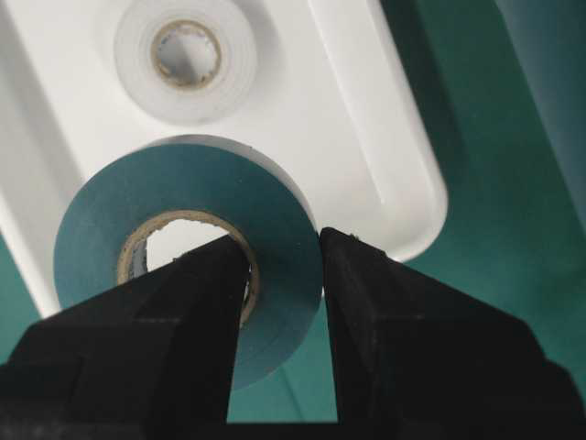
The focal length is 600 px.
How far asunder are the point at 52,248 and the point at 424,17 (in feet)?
0.829

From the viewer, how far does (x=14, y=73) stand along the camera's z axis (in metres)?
0.328

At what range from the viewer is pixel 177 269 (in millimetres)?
119

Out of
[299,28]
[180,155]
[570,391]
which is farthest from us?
[299,28]

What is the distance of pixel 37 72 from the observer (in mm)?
330

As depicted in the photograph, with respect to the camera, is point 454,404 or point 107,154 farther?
point 107,154

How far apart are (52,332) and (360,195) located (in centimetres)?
29.0

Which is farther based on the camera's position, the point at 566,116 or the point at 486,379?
the point at 566,116

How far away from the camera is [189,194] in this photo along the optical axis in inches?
5.46

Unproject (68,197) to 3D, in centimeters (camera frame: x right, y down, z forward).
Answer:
(-12.6, -1.8, 33.8)

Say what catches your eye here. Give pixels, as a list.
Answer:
- roll (184, 248)

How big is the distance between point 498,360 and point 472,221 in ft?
1.016

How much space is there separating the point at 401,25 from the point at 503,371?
0.315 m

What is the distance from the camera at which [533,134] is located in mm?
374

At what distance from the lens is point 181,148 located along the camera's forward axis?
13.6 cm

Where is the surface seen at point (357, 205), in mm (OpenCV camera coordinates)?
(42, -14, 363)

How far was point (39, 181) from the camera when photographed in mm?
327

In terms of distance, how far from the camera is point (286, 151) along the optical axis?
1.161 ft
